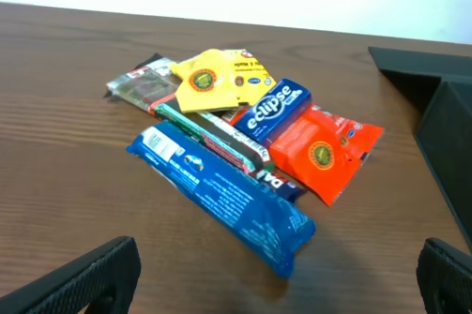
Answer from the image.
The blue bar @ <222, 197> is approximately 4.2 centimetres in width.
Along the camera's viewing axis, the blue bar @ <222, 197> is 23.6 centimetres out.
